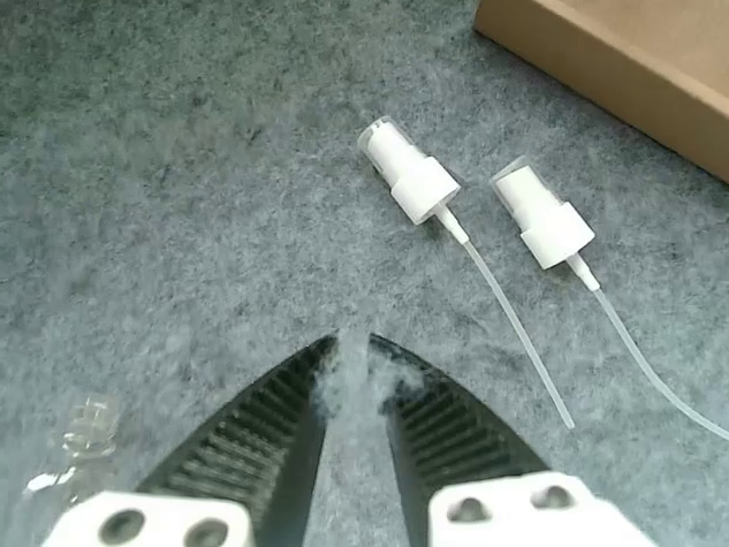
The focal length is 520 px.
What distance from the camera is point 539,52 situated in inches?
7.93

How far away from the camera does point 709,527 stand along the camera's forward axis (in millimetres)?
208

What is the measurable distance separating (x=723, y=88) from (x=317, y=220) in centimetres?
17.5

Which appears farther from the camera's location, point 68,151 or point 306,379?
point 68,151

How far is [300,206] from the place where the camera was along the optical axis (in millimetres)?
215

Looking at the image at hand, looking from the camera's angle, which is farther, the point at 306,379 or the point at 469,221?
the point at 469,221

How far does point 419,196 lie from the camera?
0.195 meters

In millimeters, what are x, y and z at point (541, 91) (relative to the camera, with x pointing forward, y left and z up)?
(215, -73, 75)

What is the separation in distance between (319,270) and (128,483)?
4.58 inches

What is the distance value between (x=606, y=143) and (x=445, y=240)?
7.7cm

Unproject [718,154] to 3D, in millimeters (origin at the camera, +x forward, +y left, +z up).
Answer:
(194, -132, 44)

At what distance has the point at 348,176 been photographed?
0.215m

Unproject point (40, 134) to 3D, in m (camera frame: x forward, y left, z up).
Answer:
(0.218, 0.136, 0.058)

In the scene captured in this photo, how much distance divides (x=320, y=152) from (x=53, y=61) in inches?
4.72

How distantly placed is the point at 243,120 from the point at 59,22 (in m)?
0.090

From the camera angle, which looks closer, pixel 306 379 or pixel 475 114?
pixel 306 379

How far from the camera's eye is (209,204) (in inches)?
8.50

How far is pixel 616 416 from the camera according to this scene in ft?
0.688

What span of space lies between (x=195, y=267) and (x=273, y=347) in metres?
0.046

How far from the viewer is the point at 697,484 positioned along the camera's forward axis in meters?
0.208

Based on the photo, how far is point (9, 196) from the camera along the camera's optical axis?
0.218 meters
